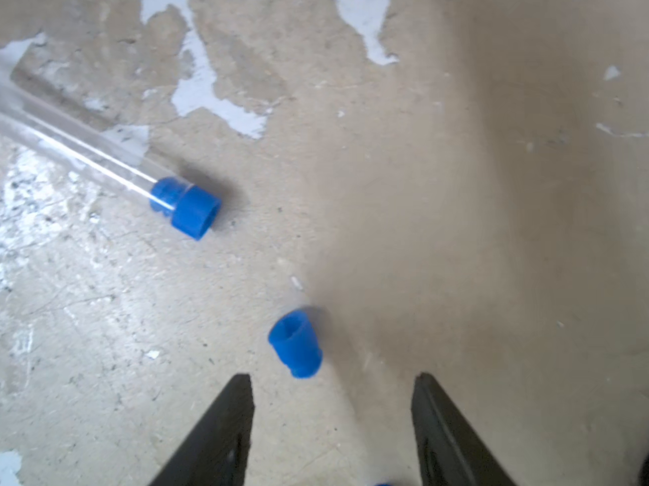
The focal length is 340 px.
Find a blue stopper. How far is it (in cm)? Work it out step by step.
Location: (294, 340)
Edges: (278, 355), (316, 336)
Size in the image = sqrt((316 - 278)^2 + (355 - 336)^2) = 42 px
Real size: about 1.6 cm
Depth = focal length * real size / size in the image = 340 * 1.6 / 42 = 13.0 cm
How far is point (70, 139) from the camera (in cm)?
11.6
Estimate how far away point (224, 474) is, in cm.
7.5
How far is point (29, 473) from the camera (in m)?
0.13
